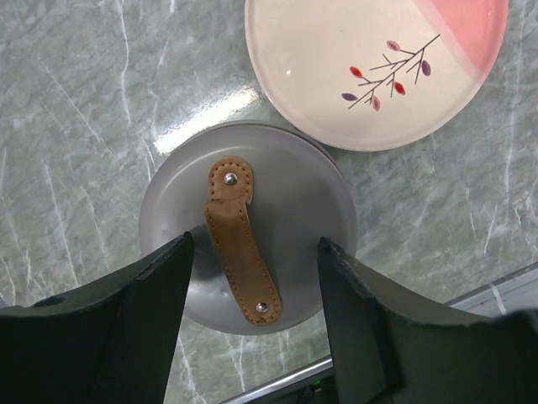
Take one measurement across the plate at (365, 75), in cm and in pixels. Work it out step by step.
True span ≈ 19.2 cm
Opposite edges: (256, 75), (487, 75)
Span in pixels = 487 − 256 = 231 px
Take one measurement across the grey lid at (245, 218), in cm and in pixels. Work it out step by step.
True span ≈ 10.3 cm
Opposite edges: (190, 140), (312, 314)
Span in pixels = √((312 − 190)² + (314 − 140)²) = 213 px
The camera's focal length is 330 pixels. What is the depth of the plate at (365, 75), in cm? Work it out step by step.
Distance = focal length × true span ÷ span in pixels = 330 × 19.2 ÷ 231 = 27.4 cm
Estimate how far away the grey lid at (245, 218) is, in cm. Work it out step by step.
Distance = focal length × true span ÷ span in pixels = 330 × 10.3 ÷ 213 = 16.0 cm
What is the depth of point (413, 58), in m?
0.27
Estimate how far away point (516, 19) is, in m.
0.27
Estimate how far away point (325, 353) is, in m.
0.35
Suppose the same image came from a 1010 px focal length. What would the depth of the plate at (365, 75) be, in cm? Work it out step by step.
Distance = focal length × true span ÷ span in pixels = 1010 × 19.2 ÷ 231 = 83.9 cm
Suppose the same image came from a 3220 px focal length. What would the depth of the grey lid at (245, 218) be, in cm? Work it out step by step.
Distance = focal length × true span ÷ span in pixels = 3220 × 10.3 ÷ 213 = 155.7 cm
